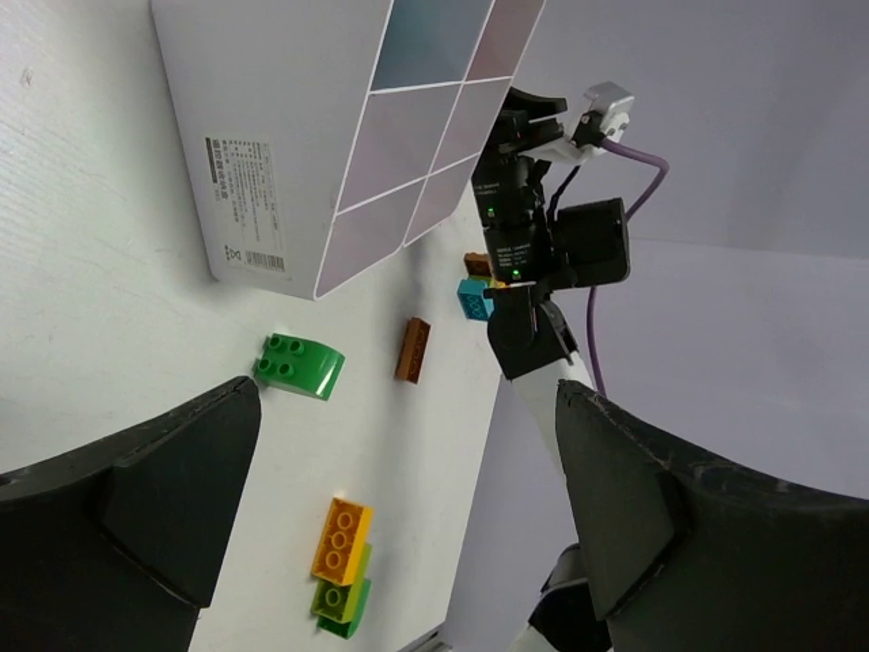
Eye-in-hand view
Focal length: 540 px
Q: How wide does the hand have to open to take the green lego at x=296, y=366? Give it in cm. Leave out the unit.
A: 3.3
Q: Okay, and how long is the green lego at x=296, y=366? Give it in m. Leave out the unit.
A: 0.051
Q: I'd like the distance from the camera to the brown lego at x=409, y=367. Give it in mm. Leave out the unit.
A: 529
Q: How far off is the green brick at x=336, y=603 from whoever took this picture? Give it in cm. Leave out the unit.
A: 44.7
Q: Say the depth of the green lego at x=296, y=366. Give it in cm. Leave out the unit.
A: 33.5
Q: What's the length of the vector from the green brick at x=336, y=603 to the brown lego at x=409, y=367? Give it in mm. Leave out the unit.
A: 219
